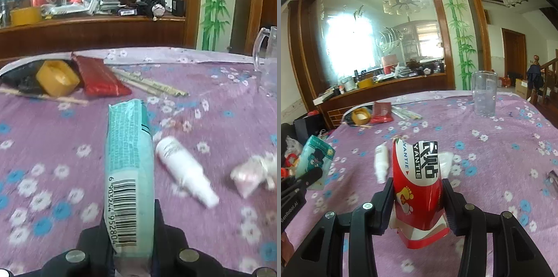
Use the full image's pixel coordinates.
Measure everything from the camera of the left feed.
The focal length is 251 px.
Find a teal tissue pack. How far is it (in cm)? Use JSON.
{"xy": [130, 172], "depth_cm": 9.5}
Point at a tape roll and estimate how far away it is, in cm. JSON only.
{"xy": [57, 78], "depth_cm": 41.2}
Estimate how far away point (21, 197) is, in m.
0.248
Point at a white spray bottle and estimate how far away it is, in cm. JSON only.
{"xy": [185, 170], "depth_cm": 25.8}
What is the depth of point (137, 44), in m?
0.790
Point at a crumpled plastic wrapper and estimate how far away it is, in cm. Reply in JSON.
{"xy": [269, 172], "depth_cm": 25.6}
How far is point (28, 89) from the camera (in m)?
0.418
